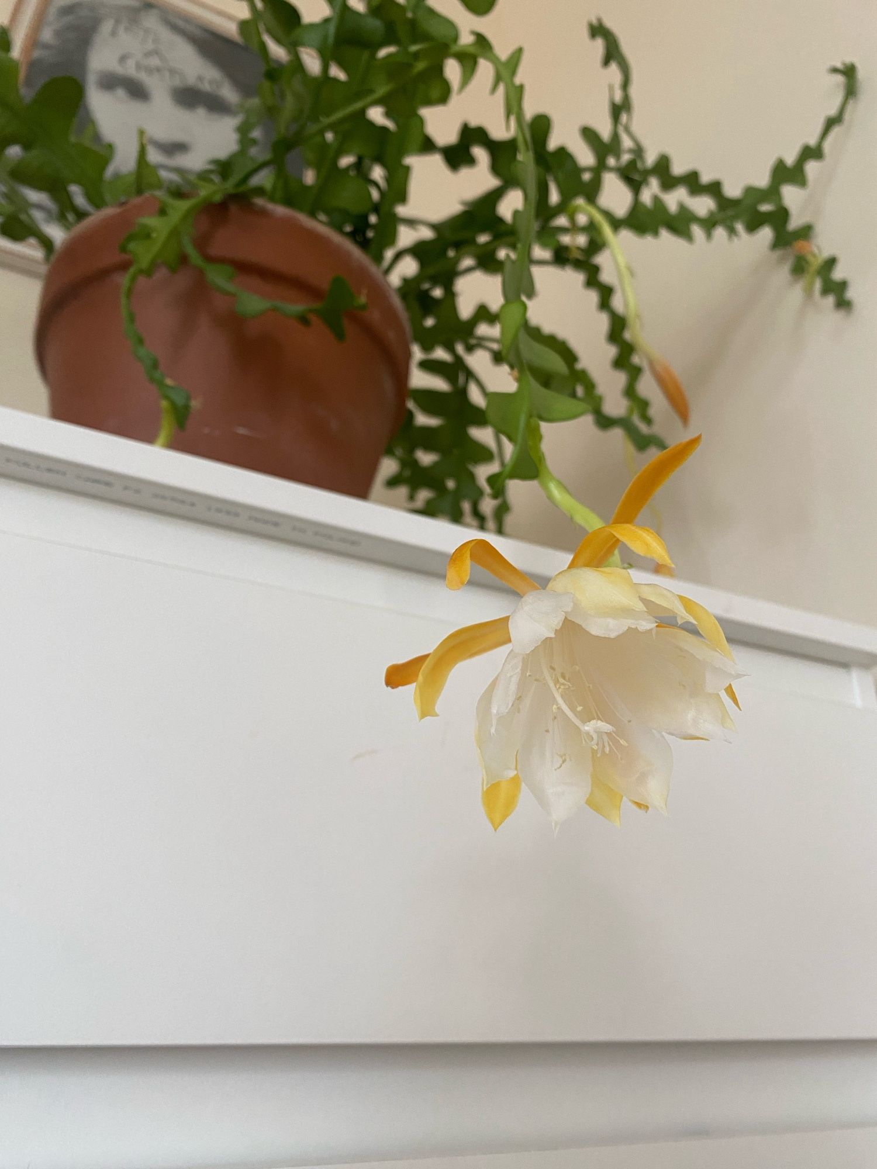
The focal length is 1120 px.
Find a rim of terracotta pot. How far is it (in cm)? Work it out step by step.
Location: (213, 241)
Edges: (62, 244), (399, 297)
Size in pixels = √((399 − 62)² + (297 − 244)²) = 341 px
Actual size ≈ 16.0 cm
Distance from the camera = focal length × actual size / size in pixels = 1120 × 16.0 / 341 = 52.6 cm
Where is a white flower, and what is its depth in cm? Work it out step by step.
Location: (584, 673)
Edges: (497, 824), (697, 438)
Size in pixels = √((697 − 497)² + (824 − 438)²) = 435 px
Actual size ≈ 13.0 cm
Distance from the camera = focal length × actual size / size in pixels = 1120 × 13.0 / 435 = 33.5 cm
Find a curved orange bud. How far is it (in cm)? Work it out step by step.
Location: (670, 387)
Edges: (653, 356), (687, 423)
Size in pixels = √((687 − 653)² + (423 − 356)²) = 75 px
Actual size ≈ 3.8 cm
Distance from the camera = focal length × actual size / size in pixels = 1120 × 3.8 / 75 = 56.7 cm
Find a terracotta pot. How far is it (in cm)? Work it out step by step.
Location: (229, 354)
Edges: (43, 298), (404, 389)
Size in pixels = √((404 − 43)² + (389 − 298)²) = 372 px
Actual size ≈ 17.0 cm
Distance from the camera = focal length × actual size / size in pixels = 1120 × 17.0 / 372 = 51.2 cm
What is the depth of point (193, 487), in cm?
41.6
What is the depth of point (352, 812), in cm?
40.4
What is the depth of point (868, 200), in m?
0.639
